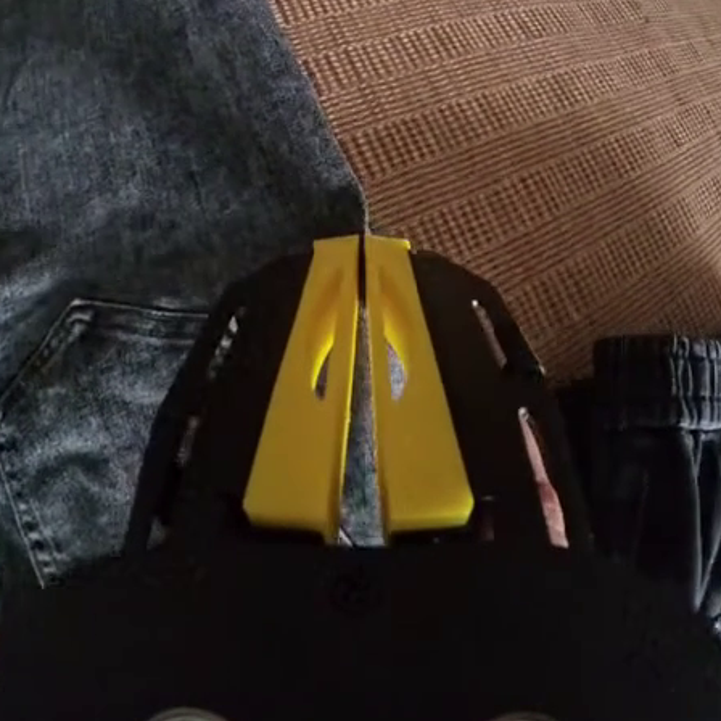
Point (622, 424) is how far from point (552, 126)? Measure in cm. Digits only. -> 19.9
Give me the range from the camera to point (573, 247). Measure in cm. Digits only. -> 25.9
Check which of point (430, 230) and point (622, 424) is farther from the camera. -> point (430, 230)
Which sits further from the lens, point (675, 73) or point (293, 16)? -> point (675, 73)
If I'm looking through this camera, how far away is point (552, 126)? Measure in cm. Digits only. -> 26.3
